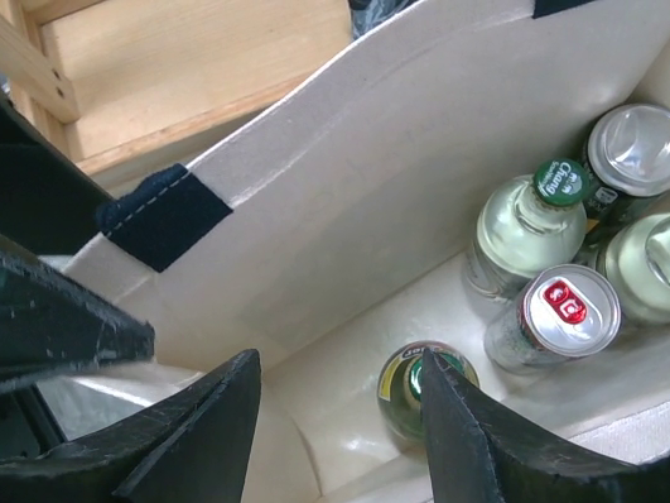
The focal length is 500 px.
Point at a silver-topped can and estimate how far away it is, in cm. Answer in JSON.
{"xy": [640, 147], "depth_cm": 26.9}
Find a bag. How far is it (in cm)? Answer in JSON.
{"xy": [358, 188], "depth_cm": 23.8}
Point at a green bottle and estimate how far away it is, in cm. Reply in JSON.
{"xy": [403, 387], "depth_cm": 26.7}
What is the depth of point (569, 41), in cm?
21.8
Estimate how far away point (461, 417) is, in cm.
9.3
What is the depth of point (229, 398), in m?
0.115
